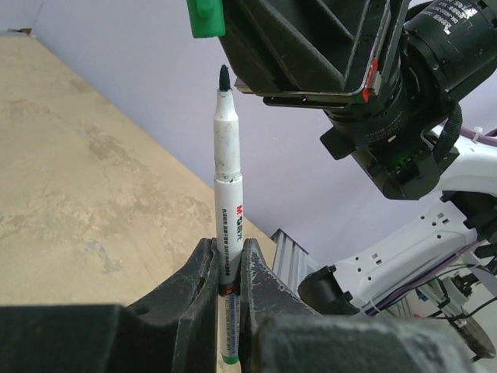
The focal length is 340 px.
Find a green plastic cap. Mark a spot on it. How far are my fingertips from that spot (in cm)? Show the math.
Where the fingertips would meet: at (233, 244), depth ≈ 14.8 cm
Green plastic cap: at (207, 27), depth ≈ 10.3 cm
Ahead = object depth - fingertip depth = 10.3 - 14.8 = -4.5 cm
Right of the fingertips ≈ -0.6 cm
Down from the fingertips ≈ -7.4 cm
Total distance = √(ahead² + right² + down²) = √((-4.5)² + (-0.6)² + (-7.4)²) = 8.7 cm
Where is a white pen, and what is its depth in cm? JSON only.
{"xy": [227, 179], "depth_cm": 10.9}
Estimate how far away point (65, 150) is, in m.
0.54
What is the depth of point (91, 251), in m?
0.44
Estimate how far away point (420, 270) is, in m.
0.48
